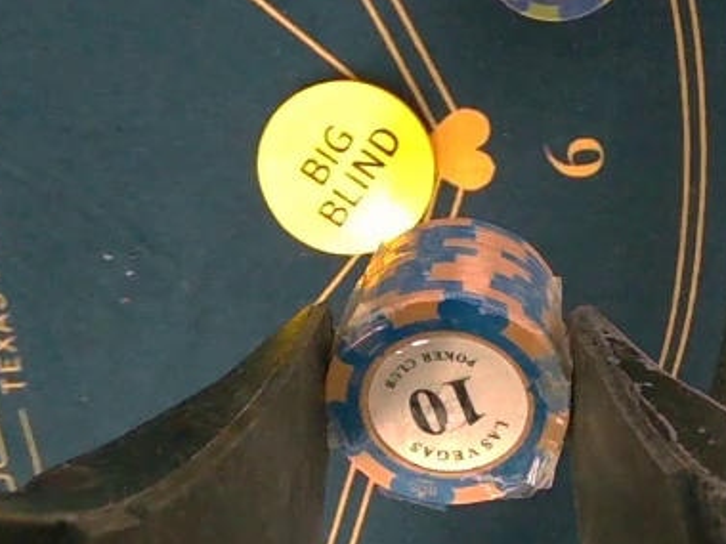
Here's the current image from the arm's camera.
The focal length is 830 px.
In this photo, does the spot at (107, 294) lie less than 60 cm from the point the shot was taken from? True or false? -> true
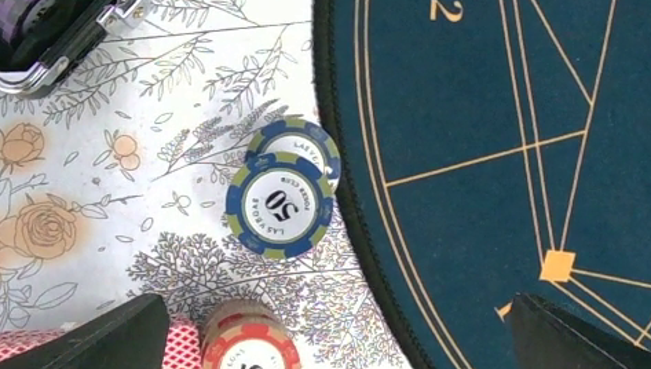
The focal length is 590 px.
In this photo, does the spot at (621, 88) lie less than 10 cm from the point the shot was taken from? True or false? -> false
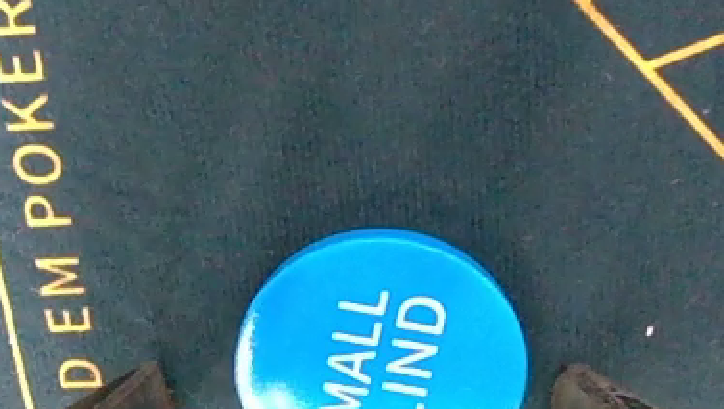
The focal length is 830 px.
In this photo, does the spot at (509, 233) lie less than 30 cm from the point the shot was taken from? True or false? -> true
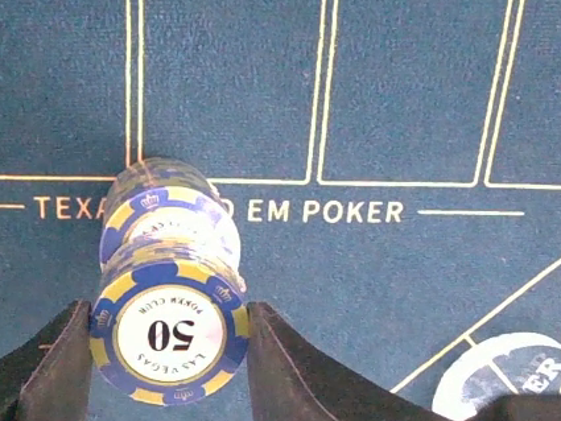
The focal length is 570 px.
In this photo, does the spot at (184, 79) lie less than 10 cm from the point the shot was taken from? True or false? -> false
